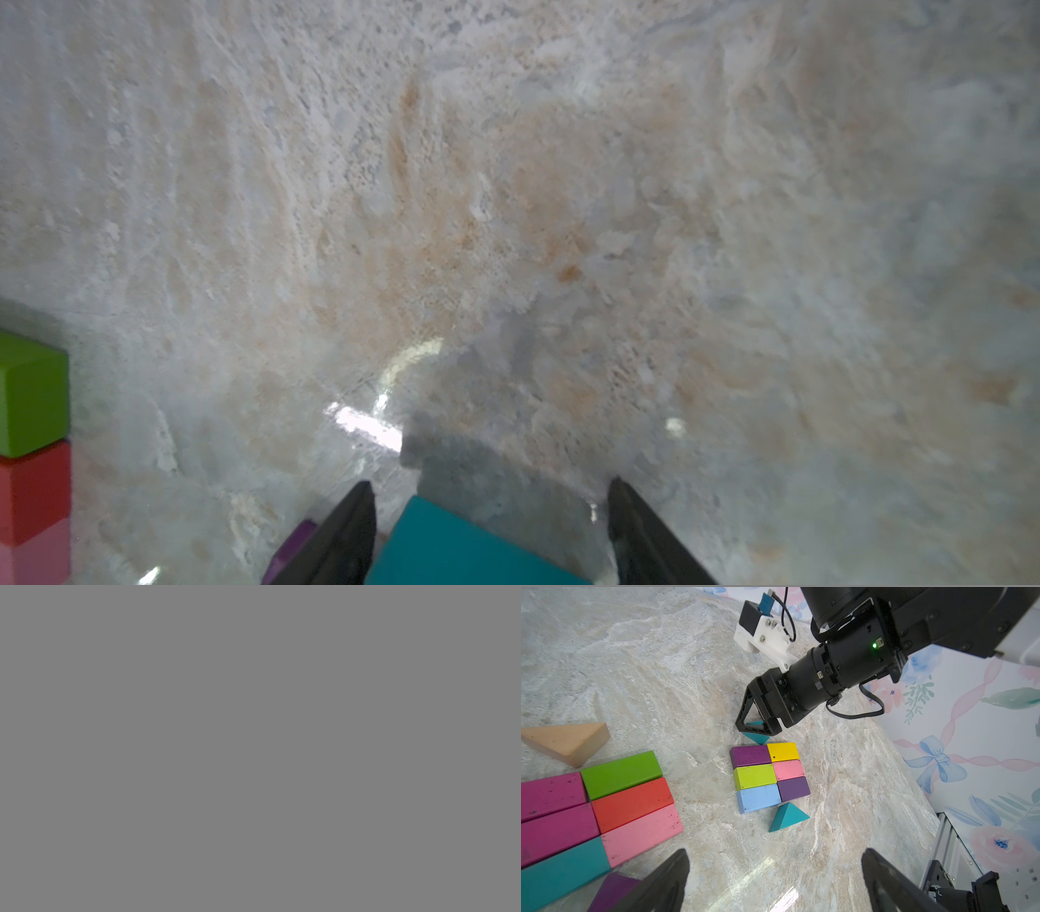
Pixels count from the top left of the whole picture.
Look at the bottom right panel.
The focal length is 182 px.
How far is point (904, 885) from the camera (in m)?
0.067
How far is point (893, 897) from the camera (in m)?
0.070
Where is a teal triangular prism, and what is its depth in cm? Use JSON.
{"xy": [788, 816], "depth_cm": 24.7}
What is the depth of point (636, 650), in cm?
25.7
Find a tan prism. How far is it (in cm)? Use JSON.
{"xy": [566, 741], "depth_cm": 15.9}
